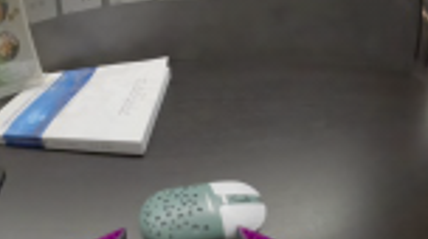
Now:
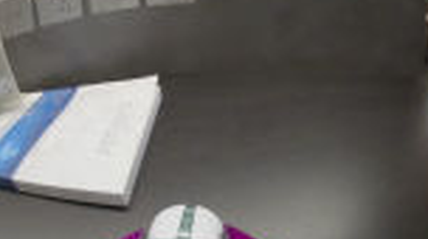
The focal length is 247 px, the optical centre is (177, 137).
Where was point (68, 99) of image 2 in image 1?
[89, 77]
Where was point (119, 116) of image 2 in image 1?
[135, 88]
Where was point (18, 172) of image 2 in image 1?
[46, 132]
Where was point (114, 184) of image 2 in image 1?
[133, 135]
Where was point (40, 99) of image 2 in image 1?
[62, 77]
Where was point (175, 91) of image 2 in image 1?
[183, 72]
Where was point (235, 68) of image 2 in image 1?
[235, 55]
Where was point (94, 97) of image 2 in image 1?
[112, 74]
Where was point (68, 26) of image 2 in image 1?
[88, 15]
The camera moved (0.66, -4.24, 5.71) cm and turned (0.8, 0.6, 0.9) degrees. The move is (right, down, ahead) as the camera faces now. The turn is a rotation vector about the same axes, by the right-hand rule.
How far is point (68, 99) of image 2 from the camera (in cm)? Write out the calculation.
Match in image 1: (89, 77)
Lens distortion: too large to triangulate
Estimated depth ≈ 37.2 cm
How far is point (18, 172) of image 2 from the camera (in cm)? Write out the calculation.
Match in image 1: (46, 132)
Lens distortion: too large to triangulate
Estimated depth ≈ 24.2 cm
